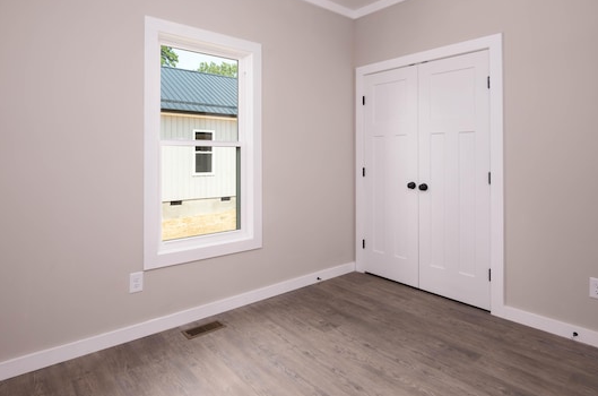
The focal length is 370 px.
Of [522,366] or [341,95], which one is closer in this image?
[522,366]

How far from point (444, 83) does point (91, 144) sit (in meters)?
2.79

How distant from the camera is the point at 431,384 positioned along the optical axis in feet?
6.73

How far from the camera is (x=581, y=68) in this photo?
246 cm

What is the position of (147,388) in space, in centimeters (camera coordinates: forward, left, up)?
(201, 81, -102)

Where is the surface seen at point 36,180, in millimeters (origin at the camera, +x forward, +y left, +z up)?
(2158, 1535, 103)

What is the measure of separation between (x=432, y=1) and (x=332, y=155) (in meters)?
1.63

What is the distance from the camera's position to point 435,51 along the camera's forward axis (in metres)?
3.21

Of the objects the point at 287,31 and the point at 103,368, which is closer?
the point at 103,368

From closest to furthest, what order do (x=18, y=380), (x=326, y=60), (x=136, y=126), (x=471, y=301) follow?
(x=18, y=380)
(x=136, y=126)
(x=471, y=301)
(x=326, y=60)

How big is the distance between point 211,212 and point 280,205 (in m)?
0.64

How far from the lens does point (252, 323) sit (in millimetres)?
2802

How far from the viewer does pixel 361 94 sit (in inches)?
153

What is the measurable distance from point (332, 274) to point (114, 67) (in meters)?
2.68

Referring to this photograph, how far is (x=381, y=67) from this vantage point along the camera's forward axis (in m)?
3.66

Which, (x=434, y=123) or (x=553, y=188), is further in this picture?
(x=434, y=123)

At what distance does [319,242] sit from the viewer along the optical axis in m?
3.73

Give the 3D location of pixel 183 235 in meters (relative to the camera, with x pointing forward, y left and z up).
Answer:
(2.92, 0.91, -0.30)

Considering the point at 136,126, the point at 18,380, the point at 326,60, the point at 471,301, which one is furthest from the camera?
the point at 326,60

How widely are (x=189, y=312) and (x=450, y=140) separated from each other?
2552mm

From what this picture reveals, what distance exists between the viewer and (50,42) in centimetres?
217

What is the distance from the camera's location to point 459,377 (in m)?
2.12

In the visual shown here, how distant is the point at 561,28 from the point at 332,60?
1909 millimetres
